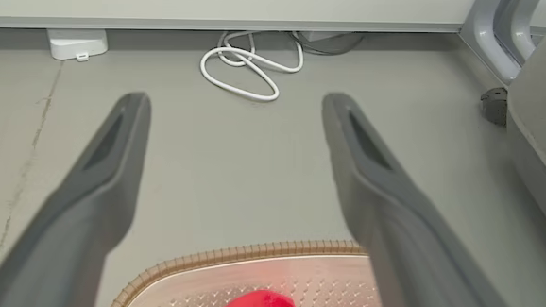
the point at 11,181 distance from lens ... 58.6 centimetres.
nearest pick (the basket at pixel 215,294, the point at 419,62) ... The basket at pixel 215,294.
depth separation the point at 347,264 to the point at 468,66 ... 45.2 centimetres.
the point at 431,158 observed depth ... 72.0 centimetres.
